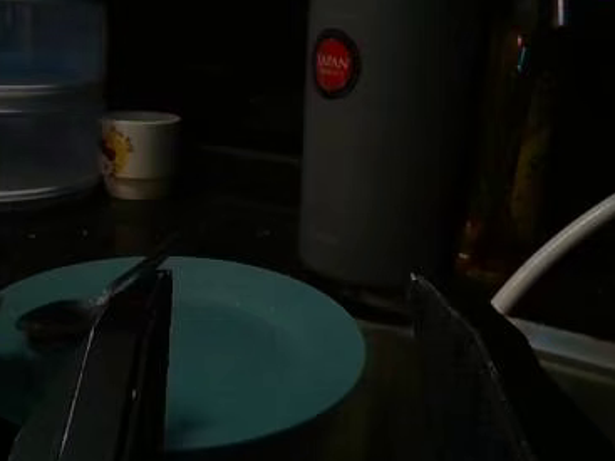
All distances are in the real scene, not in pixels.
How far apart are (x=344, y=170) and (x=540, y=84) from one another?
14.8 centimetres

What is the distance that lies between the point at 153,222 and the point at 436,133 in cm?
26.6

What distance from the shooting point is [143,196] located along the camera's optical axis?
2.130 ft

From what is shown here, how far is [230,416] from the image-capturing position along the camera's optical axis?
0.297 m

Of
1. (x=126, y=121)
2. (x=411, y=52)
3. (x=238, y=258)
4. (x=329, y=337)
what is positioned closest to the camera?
(x=329, y=337)

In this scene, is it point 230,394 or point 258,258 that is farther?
point 258,258

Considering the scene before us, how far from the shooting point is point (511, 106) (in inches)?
18.95

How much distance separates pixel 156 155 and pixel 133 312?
0.570 meters

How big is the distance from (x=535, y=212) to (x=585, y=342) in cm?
9.9

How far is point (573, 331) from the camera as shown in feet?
1.553

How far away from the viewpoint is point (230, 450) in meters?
0.276

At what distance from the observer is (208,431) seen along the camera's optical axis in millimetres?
283

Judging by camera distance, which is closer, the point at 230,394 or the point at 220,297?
the point at 230,394

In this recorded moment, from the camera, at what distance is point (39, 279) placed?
0.412 m

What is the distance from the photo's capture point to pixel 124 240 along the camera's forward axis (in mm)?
545

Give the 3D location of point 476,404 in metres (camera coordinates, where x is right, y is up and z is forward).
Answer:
(0.020, -0.021, 0.086)

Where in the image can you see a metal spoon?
(89,304)

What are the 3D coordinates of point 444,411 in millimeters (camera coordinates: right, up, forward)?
(18, -24, 95)
